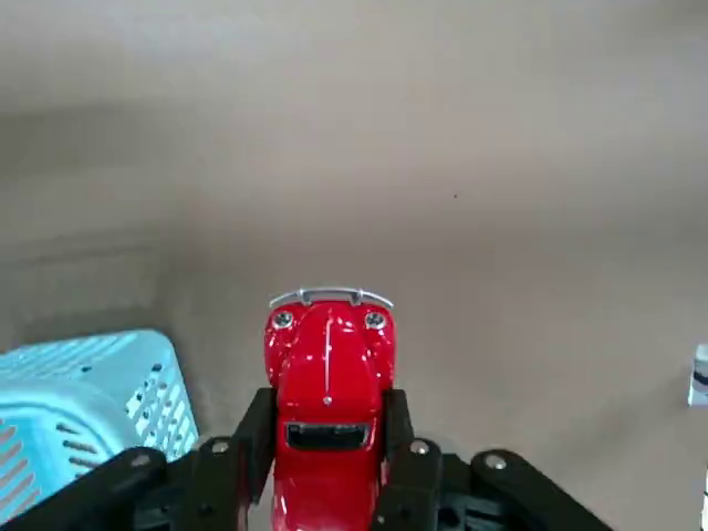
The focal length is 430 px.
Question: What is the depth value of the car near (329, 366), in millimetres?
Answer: 131mm

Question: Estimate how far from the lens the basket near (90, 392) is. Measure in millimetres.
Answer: 273mm

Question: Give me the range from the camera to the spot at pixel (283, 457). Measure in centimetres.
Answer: 12.7cm

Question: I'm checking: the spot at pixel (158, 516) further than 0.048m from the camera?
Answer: yes

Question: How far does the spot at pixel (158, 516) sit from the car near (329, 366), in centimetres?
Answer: 5.7cm

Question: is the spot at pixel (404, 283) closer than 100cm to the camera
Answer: yes

